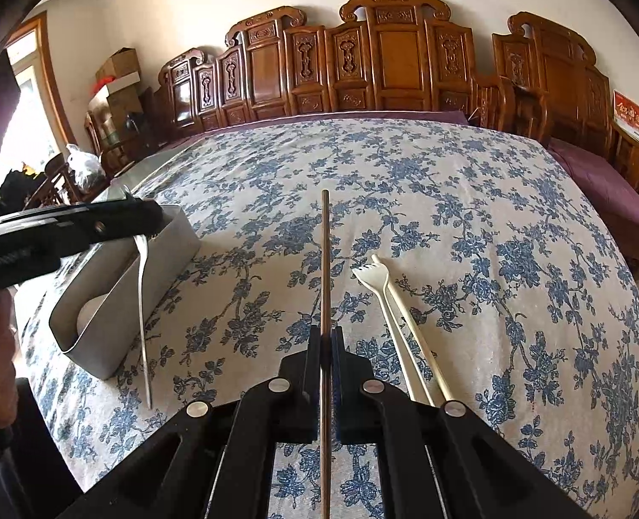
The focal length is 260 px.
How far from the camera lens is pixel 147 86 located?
4.640 ft

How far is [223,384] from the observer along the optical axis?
0.164 meters

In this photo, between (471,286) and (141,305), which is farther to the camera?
(141,305)

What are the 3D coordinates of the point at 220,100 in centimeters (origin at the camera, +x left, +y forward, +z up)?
(61.5, 131.9, 99.1)

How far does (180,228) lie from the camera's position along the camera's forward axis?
0.253 metres

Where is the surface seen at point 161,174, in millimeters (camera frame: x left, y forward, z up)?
(419, 574, 229)

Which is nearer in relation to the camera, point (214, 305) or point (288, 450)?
point (288, 450)

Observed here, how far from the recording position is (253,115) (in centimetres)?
130.6

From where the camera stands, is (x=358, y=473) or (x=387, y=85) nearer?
(x=358, y=473)

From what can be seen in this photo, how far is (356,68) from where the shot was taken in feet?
3.247

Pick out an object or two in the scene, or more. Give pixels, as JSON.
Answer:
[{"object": "chopstick", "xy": [326, 280]}]

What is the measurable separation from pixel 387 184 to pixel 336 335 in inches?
9.95

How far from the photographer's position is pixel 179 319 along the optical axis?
0.214 meters

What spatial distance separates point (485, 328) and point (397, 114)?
104.5 centimetres

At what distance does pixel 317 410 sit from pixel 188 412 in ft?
0.131

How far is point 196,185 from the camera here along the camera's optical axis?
42.6 cm

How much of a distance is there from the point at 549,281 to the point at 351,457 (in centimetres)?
22.1

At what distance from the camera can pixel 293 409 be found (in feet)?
0.231
